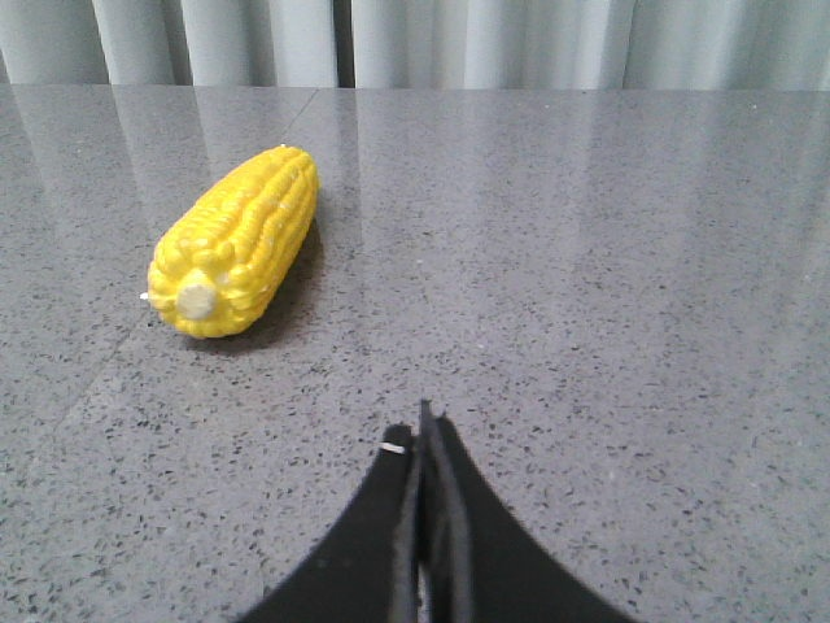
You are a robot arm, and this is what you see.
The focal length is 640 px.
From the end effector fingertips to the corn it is 150mm.
